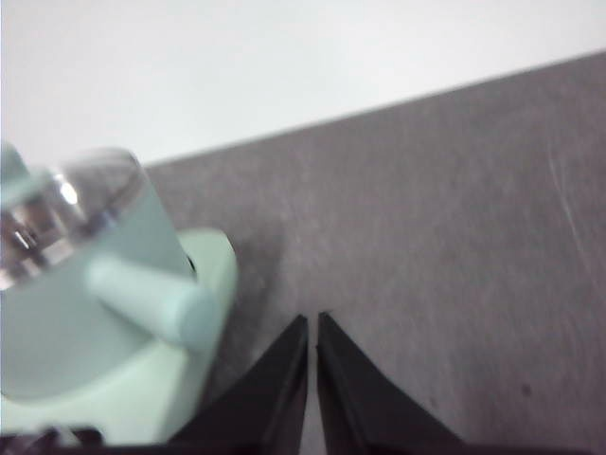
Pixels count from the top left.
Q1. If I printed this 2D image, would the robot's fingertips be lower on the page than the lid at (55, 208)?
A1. Yes.

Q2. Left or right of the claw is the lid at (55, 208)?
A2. Hmm, left.

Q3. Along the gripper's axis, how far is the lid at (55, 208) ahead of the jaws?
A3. Close to 167 mm.

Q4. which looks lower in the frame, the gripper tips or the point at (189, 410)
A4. In the frame, the point at (189, 410) appears lower than the gripper tips.

